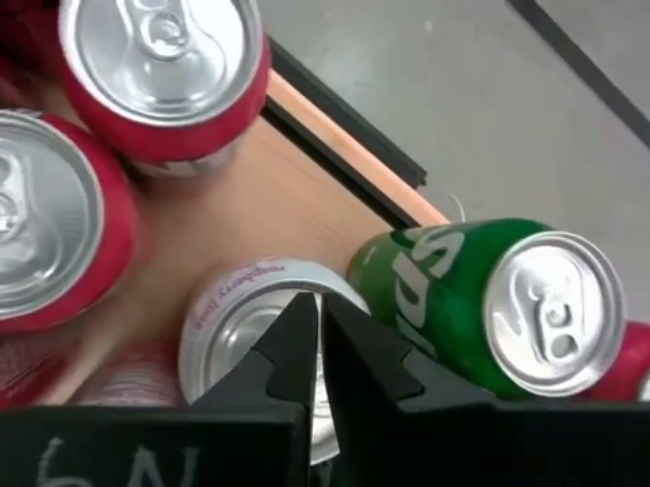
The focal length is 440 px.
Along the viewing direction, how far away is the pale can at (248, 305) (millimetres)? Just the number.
125

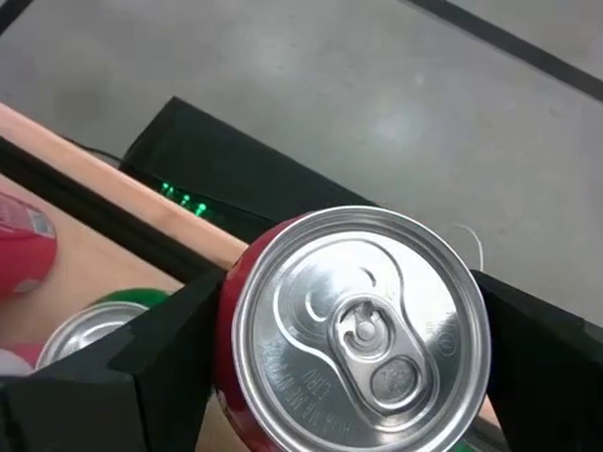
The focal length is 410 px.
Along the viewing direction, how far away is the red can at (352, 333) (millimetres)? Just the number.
80

